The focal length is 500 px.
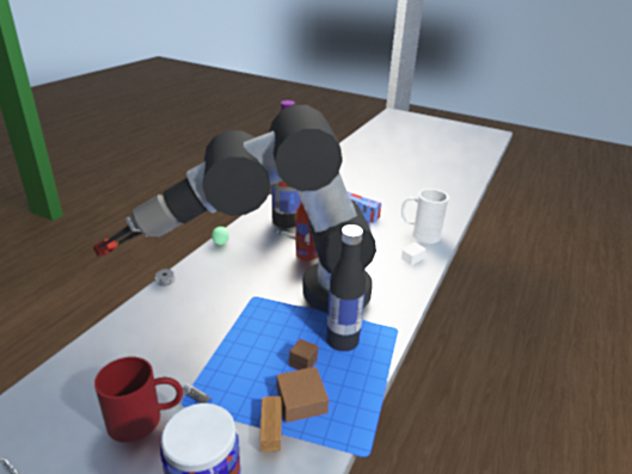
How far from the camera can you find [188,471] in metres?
0.534

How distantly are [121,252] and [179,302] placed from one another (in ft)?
6.218

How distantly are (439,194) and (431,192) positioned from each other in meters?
0.017

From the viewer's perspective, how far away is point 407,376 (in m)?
2.034

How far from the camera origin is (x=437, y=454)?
68.49 inches

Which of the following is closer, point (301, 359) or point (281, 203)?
point (301, 359)

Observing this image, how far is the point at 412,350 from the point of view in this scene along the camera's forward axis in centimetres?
216.1

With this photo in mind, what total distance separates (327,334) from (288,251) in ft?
1.001

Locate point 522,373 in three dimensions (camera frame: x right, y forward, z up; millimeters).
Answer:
(864, 2068, -569)

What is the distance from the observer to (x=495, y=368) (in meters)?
2.086

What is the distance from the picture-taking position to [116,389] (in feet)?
2.464

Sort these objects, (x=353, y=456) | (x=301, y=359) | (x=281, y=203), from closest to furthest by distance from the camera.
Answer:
(x=353, y=456) < (x=301, y=359) < (x=281, y=203)

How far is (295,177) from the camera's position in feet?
2.625

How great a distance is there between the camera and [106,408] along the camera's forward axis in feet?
2.258

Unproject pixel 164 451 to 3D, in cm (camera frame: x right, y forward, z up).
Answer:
(-16.0, 54.1, -22.7)

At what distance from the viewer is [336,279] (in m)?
0.812

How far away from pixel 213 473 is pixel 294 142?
463 mm

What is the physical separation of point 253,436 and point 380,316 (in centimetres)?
34.0

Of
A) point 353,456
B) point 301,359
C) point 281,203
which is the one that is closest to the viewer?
point 353,456

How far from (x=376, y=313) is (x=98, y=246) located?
51.4cm

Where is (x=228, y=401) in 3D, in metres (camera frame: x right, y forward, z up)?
(-0.134, 0.783, -0.254)
